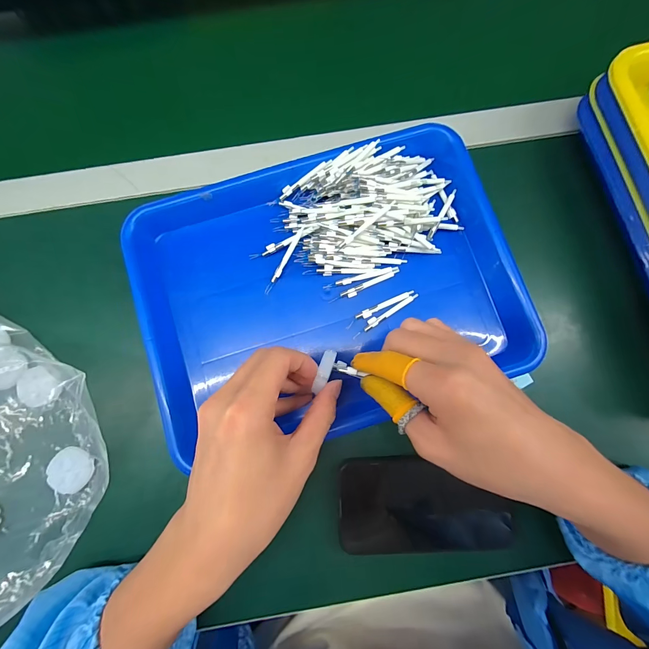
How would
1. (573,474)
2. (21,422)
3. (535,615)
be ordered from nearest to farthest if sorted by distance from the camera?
(573,474)
(535,615)
(21,422)

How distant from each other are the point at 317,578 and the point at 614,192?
453 mm

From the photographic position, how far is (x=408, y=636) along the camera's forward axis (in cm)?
30.4

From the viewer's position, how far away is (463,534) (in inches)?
15.79

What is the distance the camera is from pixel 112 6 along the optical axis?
17.18 inches

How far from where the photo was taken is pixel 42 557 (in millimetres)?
257

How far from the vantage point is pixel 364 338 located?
286 millimetres

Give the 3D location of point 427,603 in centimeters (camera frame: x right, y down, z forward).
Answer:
(10.9, 29.6, 32.8)

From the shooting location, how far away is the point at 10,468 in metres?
0.275

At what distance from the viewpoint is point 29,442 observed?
277 millimetres

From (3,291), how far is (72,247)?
7.0cm

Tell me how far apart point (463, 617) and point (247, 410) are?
13.03 inches

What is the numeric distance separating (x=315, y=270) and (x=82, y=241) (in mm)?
250

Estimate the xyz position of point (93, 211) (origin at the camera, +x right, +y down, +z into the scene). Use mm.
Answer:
(-253, -123, 338)

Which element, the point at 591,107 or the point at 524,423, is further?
the point at 591,107

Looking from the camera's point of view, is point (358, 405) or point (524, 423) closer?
point (524, 423)

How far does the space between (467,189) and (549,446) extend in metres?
0.236

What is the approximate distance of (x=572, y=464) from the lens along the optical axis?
0.582 feet

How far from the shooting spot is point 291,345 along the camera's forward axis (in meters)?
0.281

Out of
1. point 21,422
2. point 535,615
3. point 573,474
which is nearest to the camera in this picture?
point 573,474

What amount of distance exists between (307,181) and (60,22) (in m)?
0.476

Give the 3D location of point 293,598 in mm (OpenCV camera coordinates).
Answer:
(-28, 245, 277)

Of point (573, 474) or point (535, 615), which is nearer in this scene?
point (573, 474)
